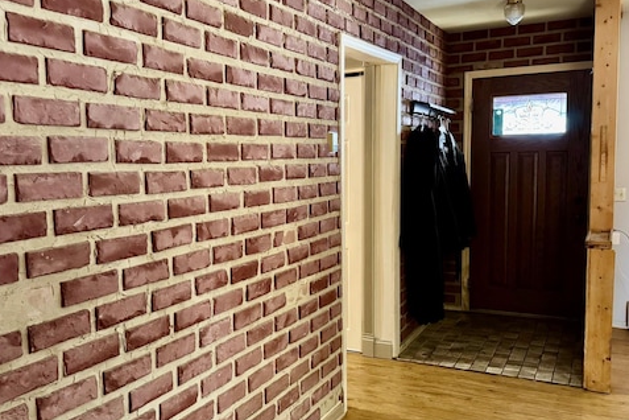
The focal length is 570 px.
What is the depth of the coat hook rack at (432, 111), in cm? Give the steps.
Endpoints: (408, 107), (456, 114)
Physical span ≈ 36.5 cm
Span in pixels = √((456 − 408)² + (114 − 107)²) = 49 px
Depth = focal length × physical span / span in pixels = 570 × 36.5 / 49 = 424.6 cm
